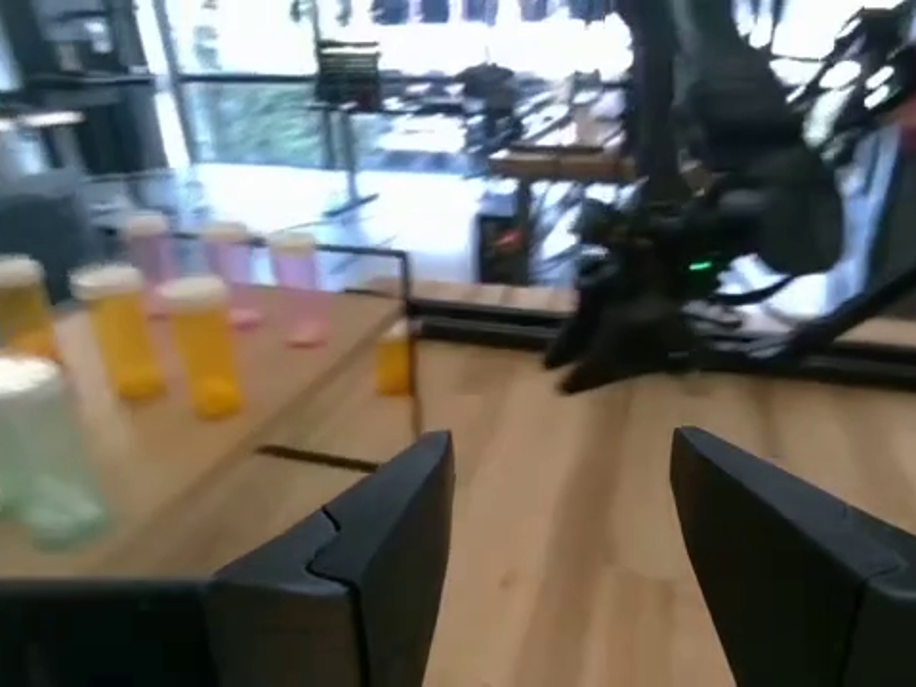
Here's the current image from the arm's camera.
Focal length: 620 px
Prompt: Would pushing the small bottle located at 195,294 toward the gripper mean moving it leftward in the camera's view?
[1] no
[2] yes
Response: 1

Prompt: Relative to the small bottle located at 195,294, is steering to the right a move toward or away from it?
[1] toward
[2] away from
Response: 2

Prompt: For someone behind the camera facing the same way, is the white cap located at 109,279 on their left-hand side?
[1] no
[2] yes
Response: 2

